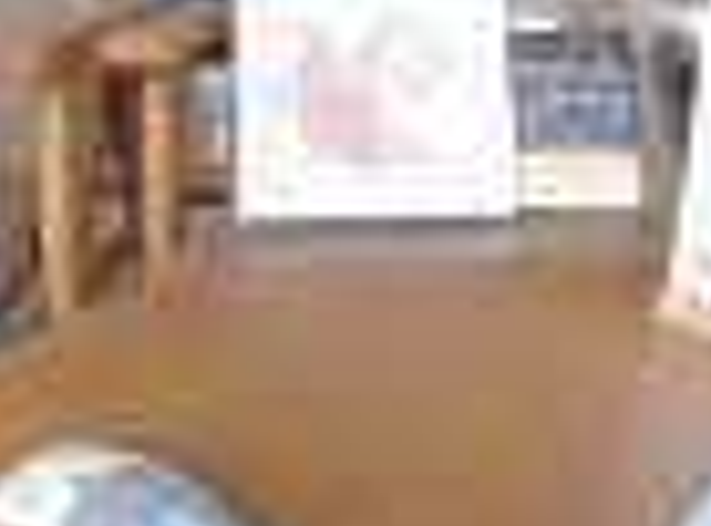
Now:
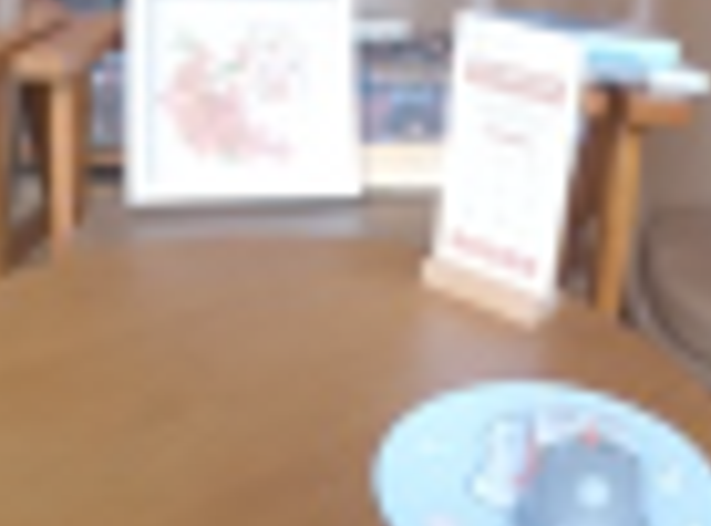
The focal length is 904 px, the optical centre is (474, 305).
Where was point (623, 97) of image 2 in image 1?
out of view
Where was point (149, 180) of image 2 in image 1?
[264, 193]
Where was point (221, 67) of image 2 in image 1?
[349, 58]
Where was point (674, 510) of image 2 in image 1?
out of view
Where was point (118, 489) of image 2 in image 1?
out of view
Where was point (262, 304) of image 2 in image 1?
[451, 346]
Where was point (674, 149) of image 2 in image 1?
out of view
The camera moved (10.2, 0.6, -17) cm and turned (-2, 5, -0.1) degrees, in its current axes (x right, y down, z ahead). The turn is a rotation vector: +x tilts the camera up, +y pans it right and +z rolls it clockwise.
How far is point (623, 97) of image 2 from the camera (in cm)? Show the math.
Same point in image 1: out of view, so can't triangulate
Depth ≈ 94.9 cm
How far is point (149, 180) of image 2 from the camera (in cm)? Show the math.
Same point in image 1: (264, 193)
Lens distortion: too large to triangulate
Depth ≈ 100.0 cm
